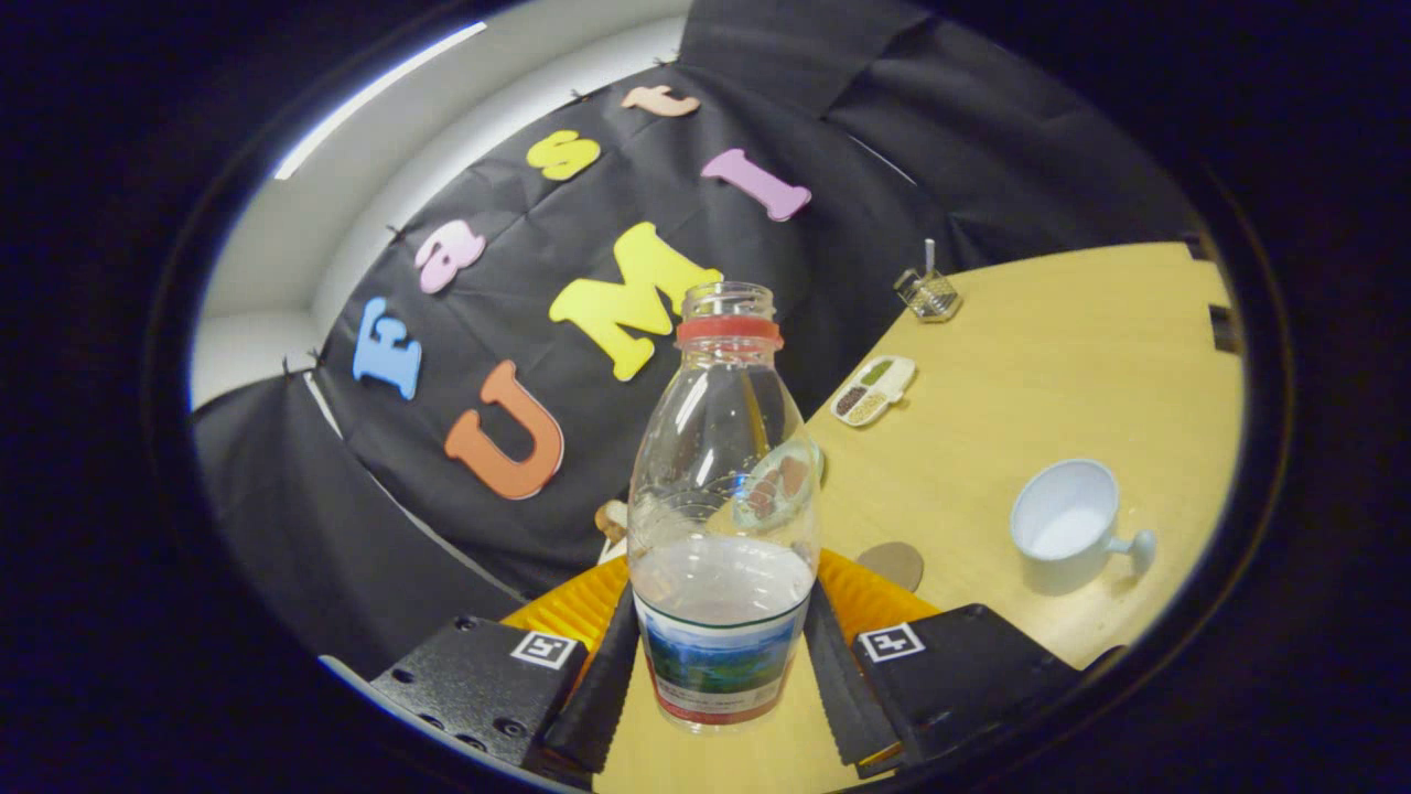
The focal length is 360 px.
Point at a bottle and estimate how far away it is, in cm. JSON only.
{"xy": [722, 527], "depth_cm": 8.8}
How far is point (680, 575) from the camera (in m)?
0.085
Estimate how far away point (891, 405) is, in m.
0.604
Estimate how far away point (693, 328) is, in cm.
10.0
